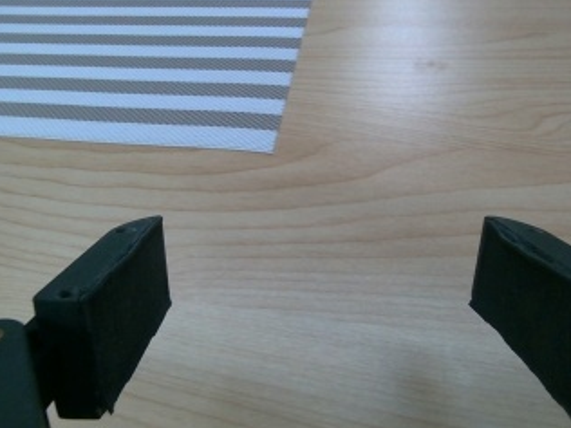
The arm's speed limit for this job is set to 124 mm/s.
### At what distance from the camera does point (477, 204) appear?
The estimated depth of point (477, 204) from the camera is 15.7 cm.

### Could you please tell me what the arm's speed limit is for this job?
The arm's speed limit is 124 mm/s.

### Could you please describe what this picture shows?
Two dark gripper jaws are held open over a light wood-grain surface, with part of a grey-and-white striped mat at the top left.

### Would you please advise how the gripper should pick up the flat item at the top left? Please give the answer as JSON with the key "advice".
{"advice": "Approach slowly, pinch the thin item gently at an edge or corner, and lift it without scraping the surface underneath."}

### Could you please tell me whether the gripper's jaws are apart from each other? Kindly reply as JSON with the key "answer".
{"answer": "yes"}

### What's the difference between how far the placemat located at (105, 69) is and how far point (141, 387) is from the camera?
Along the optical axis, the placemat located at (105, 69) lies beyond point (141, 387) by 10.2 cm.

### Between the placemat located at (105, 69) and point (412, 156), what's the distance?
Point (412, 156) lies at a distance from the placemat located at (105, 69) of about 18.2 cm.

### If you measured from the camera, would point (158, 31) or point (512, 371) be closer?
In the comparison between point (158, 31) and point (512, 371), the closer to the camera is point (512, 371).

